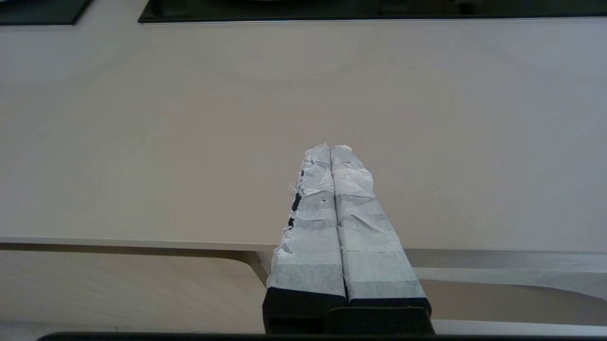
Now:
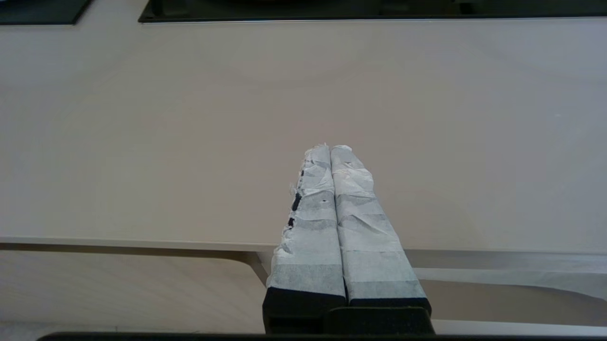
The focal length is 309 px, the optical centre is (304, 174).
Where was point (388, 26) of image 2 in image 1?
[388, 26]
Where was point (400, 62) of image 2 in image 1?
[400, 62]
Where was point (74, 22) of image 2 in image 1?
[73, 23]
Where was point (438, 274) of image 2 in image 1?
[439, 274]
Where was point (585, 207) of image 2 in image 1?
[585, 207]
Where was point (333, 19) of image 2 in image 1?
[333, 19]
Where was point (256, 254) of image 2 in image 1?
[255, 253]
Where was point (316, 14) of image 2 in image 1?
[316, 14]
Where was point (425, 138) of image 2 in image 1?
[425, 138]
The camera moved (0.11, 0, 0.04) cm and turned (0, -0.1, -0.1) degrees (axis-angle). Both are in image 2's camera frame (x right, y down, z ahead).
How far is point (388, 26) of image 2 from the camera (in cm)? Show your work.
In image 1: (388, 26)
Lens distortion: small
With the camera's turn undone = (388, 26) rotated by (0, 0.1, 0.1) degrees = (389, 26)
Shift in x = 389 - 388 = 1 px, too small to triangulate
Depth by eye ≈ 36.9 cm
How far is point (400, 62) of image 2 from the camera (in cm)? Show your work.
In image 1: (400, 62)
Lens distortion: small
With the camera's turn undone = (400, 62) rotated by (0, 0.1, 0.1) degrees = (401, 62)
Shift in x = 401 - 400 = 1 px, too small to triangulate
Depth by eye ≈ 33.3 cm
